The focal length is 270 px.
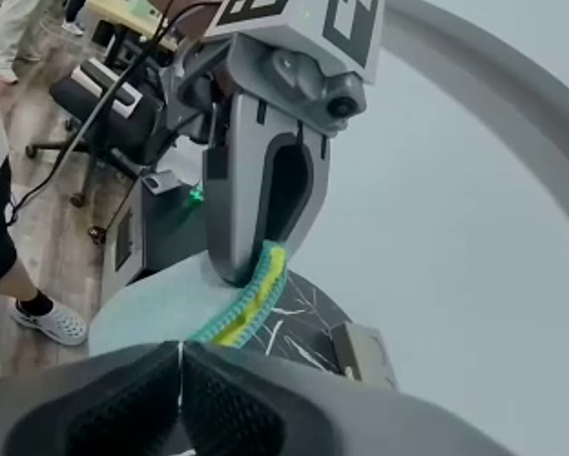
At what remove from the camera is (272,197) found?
0.608 ft

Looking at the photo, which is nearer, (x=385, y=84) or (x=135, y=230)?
(x=135, y=230)

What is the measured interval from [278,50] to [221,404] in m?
0.158

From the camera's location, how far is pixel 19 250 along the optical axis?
2.379 feet

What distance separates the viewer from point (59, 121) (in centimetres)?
119.9

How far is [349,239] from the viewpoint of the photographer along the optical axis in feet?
3.027

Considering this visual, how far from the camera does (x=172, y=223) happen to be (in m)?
0.814

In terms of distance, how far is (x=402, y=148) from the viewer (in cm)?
86.8

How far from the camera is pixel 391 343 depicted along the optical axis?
2.515ft

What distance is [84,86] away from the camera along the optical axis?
32.66 inches

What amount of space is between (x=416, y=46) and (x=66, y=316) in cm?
153.0

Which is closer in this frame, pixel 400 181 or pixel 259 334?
pixel 259 334

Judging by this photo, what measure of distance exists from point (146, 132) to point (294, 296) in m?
0.996

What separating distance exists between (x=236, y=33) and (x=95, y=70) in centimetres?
104.0

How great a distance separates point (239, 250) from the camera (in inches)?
5.60

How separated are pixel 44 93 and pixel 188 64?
1968 mm

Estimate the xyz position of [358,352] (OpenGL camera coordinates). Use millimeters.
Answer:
(175, -275, -620)

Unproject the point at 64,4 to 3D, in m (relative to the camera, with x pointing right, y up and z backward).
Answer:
(-2.168, 2.518, -1.798)

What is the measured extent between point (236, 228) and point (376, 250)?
783mm

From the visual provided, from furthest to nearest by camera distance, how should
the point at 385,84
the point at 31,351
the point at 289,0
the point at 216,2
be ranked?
the point at 385,84, the point at 31,351, the point at 216,2, the point at 289,0

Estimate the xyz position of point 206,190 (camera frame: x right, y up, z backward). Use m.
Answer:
(-0.042, 0.021, -0.148)

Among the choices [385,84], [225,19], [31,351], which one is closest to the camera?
[225,19]

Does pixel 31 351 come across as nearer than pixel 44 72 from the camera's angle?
Yes
